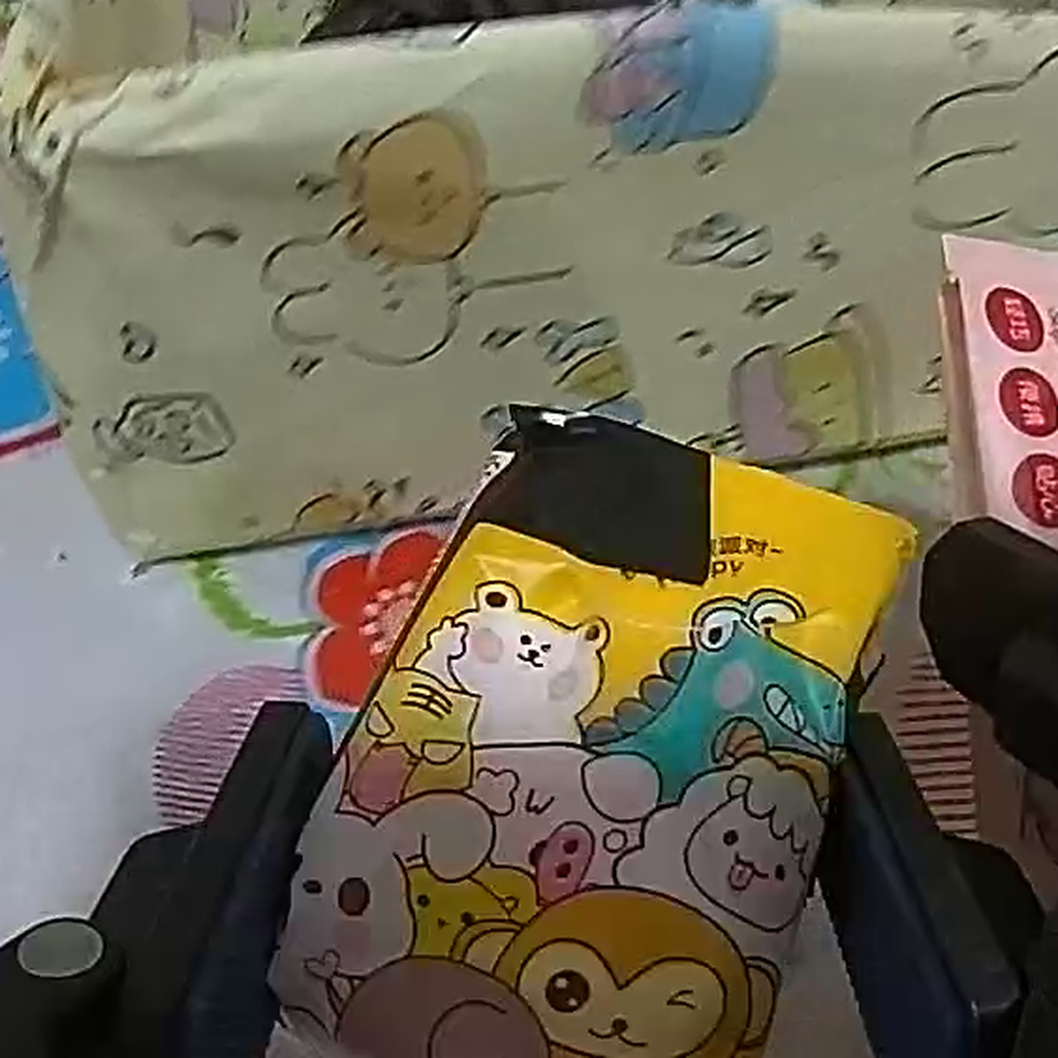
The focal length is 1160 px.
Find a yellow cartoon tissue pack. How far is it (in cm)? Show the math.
Position in the image: (566, 837)
Edge pixels: (352, 724), (815, 860)
Size in the image = sqrt((815 - 352)^2 + (860 - 724)^2) = 483 px
Real size: about 4.4 cm
Depth = focal length * real size / size in the image = 1160 * 4.4 / 483 = 10.6 cm
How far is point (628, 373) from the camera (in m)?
0.194
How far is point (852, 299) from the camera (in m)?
0.194
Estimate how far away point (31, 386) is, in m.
0.247
